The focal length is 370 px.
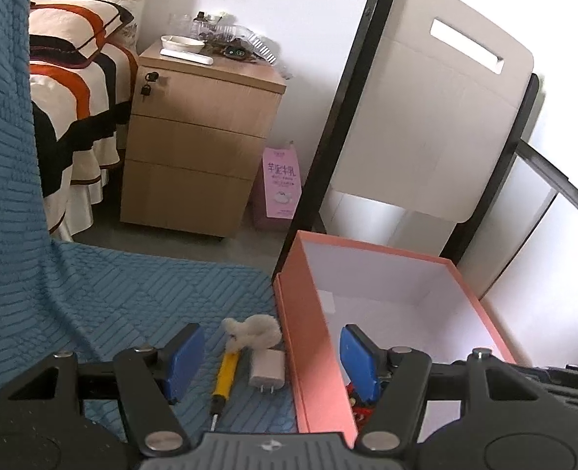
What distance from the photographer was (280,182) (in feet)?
4.62

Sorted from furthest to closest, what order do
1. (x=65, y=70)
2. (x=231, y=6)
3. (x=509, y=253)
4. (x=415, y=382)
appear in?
(x=231, y=6), (x=65, y=70), (x=509, y=253), (x=415, y=382)

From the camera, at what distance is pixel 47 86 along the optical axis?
572 millimetres

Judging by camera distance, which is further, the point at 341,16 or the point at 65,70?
the point at 341,16

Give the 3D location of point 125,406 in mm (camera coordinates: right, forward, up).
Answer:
(-35, 67, -37)

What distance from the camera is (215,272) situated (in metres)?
0.58

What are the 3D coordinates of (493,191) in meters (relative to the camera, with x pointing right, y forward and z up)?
(0.369, 0.588, 0.080)

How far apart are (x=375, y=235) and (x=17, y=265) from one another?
910 mm

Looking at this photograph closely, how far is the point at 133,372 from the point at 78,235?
1.15 m

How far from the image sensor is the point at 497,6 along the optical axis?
24.22 inches

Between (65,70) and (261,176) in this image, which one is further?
(261,176)

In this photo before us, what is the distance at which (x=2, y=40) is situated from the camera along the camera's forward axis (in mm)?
268

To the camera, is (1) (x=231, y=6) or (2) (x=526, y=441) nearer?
(2) (x=526, y=441)

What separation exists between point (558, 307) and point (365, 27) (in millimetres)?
500

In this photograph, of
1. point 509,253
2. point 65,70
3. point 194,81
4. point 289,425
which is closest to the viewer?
point 289,425

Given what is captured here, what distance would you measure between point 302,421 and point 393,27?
0.51 meters

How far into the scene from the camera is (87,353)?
388 mm

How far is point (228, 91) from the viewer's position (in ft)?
3.09

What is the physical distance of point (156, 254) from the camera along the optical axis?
1.13 m

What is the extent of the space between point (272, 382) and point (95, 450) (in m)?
0.40

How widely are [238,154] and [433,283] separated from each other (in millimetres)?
684

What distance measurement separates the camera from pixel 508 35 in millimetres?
451

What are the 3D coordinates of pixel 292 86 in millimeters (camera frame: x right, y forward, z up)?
(19, 1402, 597)
